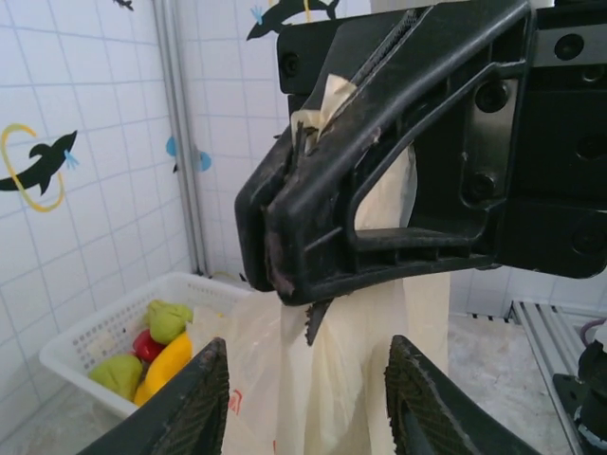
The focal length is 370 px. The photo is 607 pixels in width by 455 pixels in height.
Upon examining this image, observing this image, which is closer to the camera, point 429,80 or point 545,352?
point 429,80

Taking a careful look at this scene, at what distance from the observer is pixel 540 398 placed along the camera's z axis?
0.549 metres

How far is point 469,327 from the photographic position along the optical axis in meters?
0.705

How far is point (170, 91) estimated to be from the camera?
78.3 centimetres

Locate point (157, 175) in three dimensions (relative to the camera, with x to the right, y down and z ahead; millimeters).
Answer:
(-308, -114, 791)

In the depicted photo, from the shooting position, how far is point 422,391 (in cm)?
6.8

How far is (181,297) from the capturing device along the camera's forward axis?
0.688m

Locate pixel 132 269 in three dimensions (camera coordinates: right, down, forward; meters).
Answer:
(-0.341, 0.081, 0.741)

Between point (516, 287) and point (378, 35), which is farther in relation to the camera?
point (516, 287)

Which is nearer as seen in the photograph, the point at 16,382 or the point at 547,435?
the point at 547,435

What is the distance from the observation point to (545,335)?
2.223 feet

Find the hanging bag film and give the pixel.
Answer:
(379, 313)

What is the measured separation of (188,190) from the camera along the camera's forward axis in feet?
2.850

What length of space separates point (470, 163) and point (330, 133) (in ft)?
0.166

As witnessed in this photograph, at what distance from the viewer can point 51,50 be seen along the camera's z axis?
53.7 centimetres

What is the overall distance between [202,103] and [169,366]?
1.798ft

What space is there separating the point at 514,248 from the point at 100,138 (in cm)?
69.0

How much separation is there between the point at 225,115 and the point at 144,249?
13.15 inches
